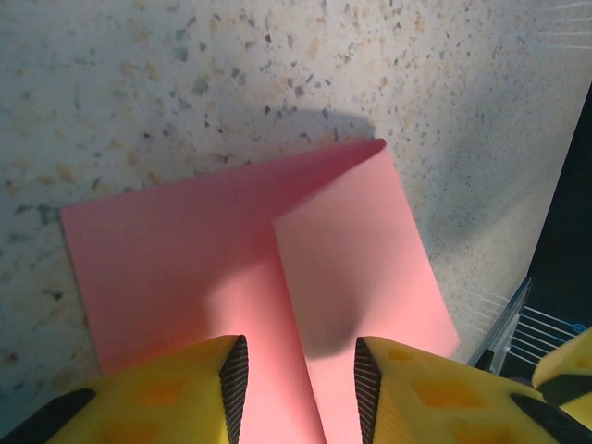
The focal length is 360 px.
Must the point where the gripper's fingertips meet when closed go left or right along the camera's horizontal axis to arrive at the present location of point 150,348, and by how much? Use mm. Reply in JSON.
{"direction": "left", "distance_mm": 34}

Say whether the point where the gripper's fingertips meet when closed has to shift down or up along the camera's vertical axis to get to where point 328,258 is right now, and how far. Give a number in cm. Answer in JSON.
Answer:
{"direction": "up", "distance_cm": 2.3}

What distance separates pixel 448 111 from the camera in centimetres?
16.3

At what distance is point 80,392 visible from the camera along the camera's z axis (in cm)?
6.2

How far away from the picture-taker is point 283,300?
10.7cm

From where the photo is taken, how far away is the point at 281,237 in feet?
0.333

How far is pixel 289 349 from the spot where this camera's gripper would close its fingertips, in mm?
20

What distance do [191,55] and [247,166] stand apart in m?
0.028

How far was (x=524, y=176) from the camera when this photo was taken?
0.332m

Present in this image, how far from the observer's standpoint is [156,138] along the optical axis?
6.9 centimetres

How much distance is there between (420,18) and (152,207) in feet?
0.364

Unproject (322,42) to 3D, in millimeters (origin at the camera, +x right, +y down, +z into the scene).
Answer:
(7, -47, 93)

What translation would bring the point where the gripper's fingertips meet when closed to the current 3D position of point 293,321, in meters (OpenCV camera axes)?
(-0.002, -0.003, 0.018)

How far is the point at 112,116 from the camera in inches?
2.45

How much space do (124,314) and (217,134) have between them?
0.043 meters

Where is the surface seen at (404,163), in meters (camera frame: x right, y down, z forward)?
(0.044, -0.024, 0.147)

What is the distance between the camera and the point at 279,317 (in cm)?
10.7

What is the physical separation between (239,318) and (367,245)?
0.053 m

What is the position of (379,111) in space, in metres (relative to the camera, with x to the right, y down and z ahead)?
(0.029, -0.037, 0.122)

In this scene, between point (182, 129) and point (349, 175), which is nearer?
point (182, 129)

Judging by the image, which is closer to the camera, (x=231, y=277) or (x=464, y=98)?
(x=231, y=277)

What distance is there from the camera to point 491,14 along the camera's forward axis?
0.166 metres

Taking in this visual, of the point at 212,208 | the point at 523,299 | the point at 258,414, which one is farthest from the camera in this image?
the point at 523,299

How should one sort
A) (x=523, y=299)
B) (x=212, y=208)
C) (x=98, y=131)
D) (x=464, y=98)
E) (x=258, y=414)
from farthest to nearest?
(x=523, y=299) > (x=464, y=98) > (x=258, y=414) > (x=212, y=208) > (x=98, y=131)

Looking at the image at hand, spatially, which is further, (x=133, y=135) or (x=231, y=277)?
(x=231, y=277)

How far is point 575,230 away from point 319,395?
631 millimetres
